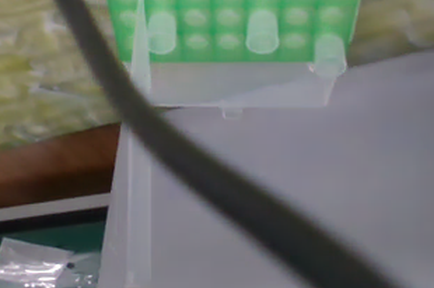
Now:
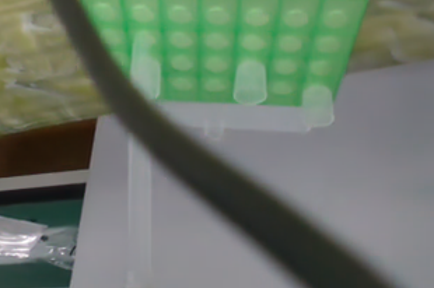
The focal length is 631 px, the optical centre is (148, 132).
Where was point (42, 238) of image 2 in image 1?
[68, 265]
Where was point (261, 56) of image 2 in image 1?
[272, 5]
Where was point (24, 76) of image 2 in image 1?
[47, 79]
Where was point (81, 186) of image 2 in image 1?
[106, 207]
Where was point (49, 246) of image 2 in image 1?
[76, 274]
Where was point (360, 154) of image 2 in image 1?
[383, 149]
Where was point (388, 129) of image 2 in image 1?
[410, 123]
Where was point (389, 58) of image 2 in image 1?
[405, 42]
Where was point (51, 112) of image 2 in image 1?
[74, 117]
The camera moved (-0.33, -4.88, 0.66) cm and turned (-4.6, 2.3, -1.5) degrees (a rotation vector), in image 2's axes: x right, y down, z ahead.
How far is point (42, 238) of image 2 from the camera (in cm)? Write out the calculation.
Match in image 1: (68, 265)
Lens distortion: small
Corrected for the turn = (68, 265) rotated by (4.6, -2.3, 1.5) degrees = (41, 211)
Disparity in y = 211 − 238 = -27 px
Pixels from centre = 211 − 132 = 79 px
Depth = (focal length × move down − pixels from centre × move ahead) ÷ disparity = (631 × (-4.88) − 79 × 0.66) ÷ (-27) = (-3079.28 − 52.14) ÷ (-27) = -3131.42 ÷ (-27) = 116.0 cm
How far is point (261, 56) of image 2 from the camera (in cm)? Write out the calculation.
Match in image 1: (272, 5)
Lens distortion: small
Corrected for the turn = (272, 5) rotated by (4.6, -2.3, 1.5) degrees = (252, -45)
Disparity in y = -45 − 56 = -101 px
Pixels from centre = -45 − 132 = -177 px
Depth = (focal length × move down − pixels from centre × move ahead) ÷ disparity = (631 × (-4.88) − (-177) × 0.66) ÷ (-101) = (-3079.28 − (-116.82)) ÷ (-101) = -2962.46 ÷ (-101) = 29.3 cm
